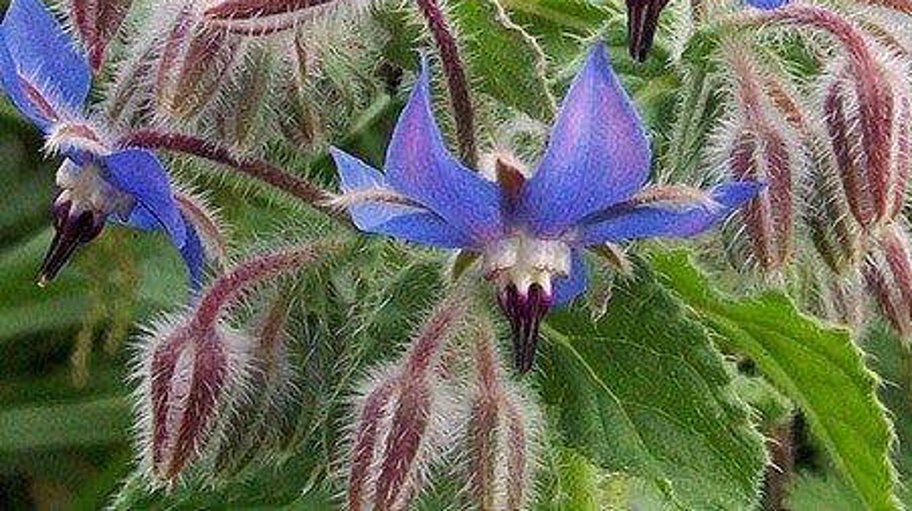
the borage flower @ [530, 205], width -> 2.6 cm
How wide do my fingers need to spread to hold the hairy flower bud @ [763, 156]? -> 0.6 cm
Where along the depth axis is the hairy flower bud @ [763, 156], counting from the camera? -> 19.1 cm
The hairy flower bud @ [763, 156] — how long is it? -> 1.5 cm
